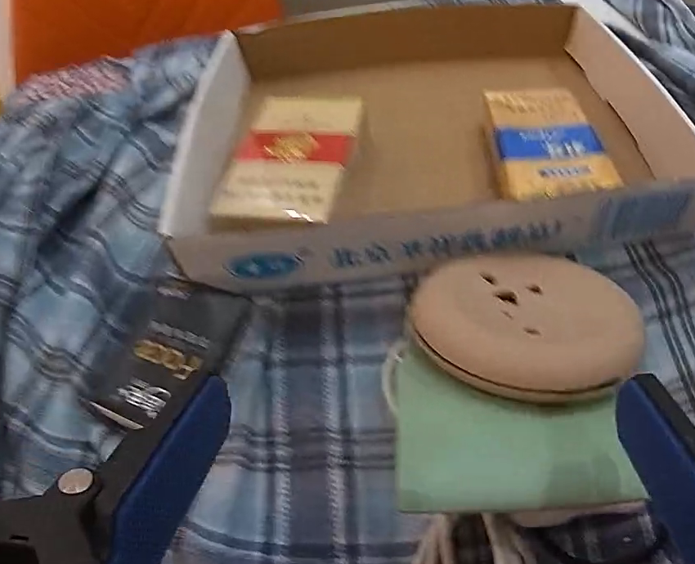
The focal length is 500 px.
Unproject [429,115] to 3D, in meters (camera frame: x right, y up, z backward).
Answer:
(0.046, 0.095, -0.275)

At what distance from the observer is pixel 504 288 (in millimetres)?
172

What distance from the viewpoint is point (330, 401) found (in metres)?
0.182

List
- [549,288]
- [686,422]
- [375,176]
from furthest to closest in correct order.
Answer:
[375,176] → [549,288] → [686,422]

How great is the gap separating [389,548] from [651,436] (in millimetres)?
96

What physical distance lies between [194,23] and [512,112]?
0.376 m

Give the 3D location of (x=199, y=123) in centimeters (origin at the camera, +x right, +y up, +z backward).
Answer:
(-7.6, 7.7, -23.7)

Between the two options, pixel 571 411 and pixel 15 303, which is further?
pixel 15 303

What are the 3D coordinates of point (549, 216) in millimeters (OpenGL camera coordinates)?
(78, 25, -183)

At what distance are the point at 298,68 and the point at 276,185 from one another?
137mm

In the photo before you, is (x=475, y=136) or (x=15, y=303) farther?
(x=475, y=136)

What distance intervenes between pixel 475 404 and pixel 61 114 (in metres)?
0.314

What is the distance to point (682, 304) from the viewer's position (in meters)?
0.180

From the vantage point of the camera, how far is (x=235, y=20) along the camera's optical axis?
1.455 ft

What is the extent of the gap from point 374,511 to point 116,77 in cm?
36.5

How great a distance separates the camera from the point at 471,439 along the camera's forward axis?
0.130m

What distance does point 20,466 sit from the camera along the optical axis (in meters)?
0.165

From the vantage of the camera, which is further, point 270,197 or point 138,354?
point 270,197

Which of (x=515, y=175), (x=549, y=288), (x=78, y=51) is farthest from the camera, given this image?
(x=78, y=51)

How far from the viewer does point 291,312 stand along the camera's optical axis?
8.22 inches

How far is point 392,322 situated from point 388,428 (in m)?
0.045

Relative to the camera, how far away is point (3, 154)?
0.260 metres

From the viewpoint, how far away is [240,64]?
303 mm
